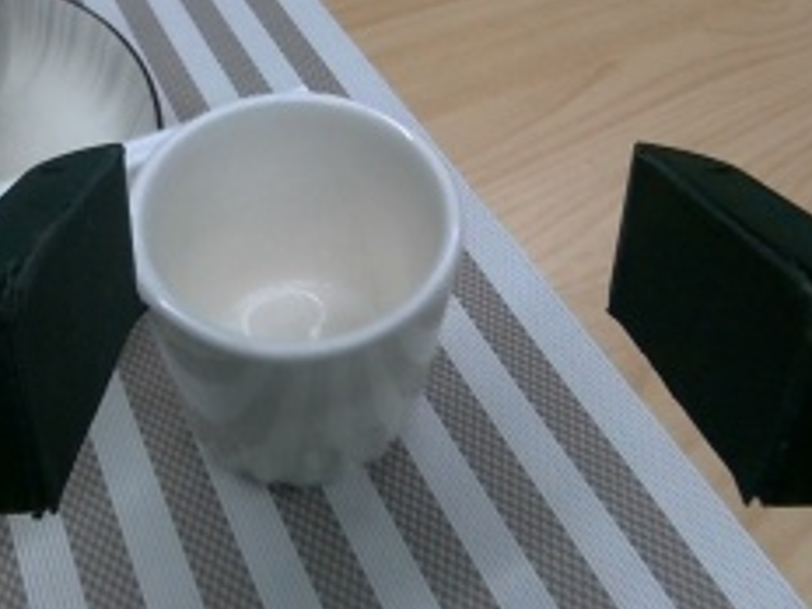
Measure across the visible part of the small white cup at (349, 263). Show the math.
Actual size: about 5.8 cm
Edge pixels: (163, 337), (459, 221)
Size in the image = sqrt((459 - 163)^2 + (337 - 221)^2) = 318 px
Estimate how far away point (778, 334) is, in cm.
7.7
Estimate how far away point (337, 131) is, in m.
0.165
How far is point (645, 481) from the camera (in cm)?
18.0
